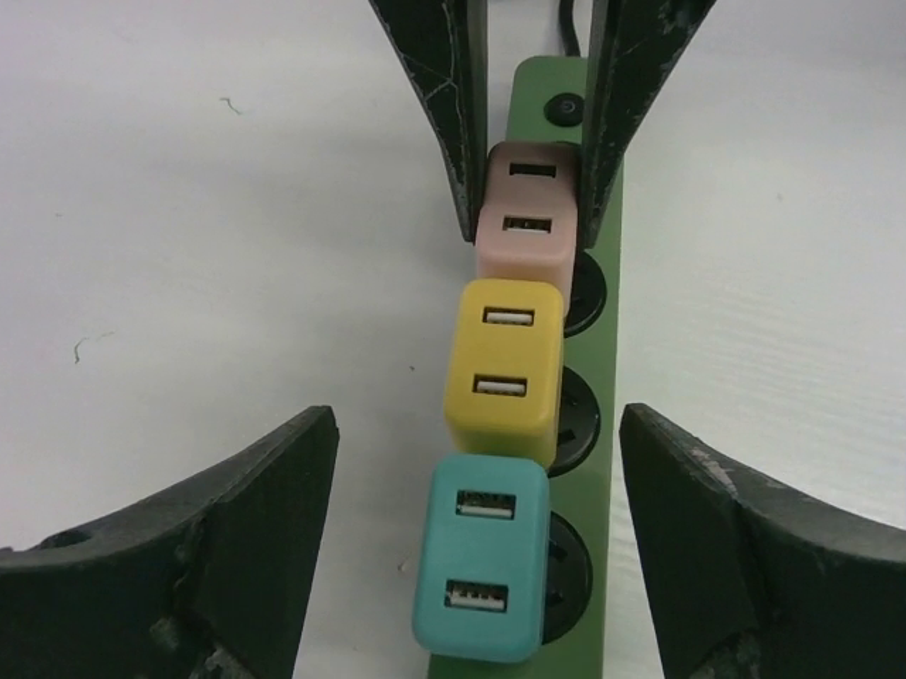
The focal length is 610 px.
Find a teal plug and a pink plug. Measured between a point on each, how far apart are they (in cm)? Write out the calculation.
Teal plug: pixel (483, 559), depth ≈ 12.3 cm
Pink plug: pixel (528, 212), depth ≈ 15.9 cm
Offset across the image ≈ 7.8 cm
Depth offset = 15.9 - 12.3 = 3.6 cm
Total distance = √(offset across the image² + depth offset²) = √(7.8² + 3.6²) = 8.6 cm
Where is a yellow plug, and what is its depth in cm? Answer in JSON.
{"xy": [504, 371], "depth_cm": 14.1}
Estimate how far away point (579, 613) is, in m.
0.160
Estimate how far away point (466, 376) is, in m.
0.142
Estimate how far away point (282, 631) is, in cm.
11.0
